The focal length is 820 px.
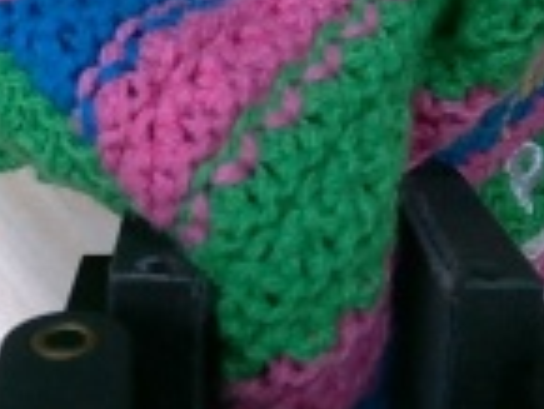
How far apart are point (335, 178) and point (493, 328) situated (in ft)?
0.06

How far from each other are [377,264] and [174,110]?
24mm

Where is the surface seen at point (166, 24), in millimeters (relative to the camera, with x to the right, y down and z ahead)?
(-10, -17, 74)

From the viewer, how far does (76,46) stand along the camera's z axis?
0.07 m

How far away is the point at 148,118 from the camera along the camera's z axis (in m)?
0.07

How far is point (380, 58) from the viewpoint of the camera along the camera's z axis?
0.247 ft

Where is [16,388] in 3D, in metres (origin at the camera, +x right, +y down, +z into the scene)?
(-0.020, 0.014, 0.063)

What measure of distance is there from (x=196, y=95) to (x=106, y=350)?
23mm

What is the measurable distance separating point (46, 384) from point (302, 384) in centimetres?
2.4

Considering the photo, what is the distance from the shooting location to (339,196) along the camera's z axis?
0.07m

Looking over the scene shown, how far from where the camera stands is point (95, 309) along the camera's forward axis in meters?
0.09

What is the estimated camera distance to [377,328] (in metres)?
0.08

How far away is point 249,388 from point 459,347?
1.9cm

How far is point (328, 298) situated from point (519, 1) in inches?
1.32

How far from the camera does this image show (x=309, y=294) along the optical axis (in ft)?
0.24

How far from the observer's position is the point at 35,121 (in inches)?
2.99

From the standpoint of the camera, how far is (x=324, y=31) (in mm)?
74

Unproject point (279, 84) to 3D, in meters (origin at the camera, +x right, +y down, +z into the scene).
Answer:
(0.001, -0.011, 0.073)
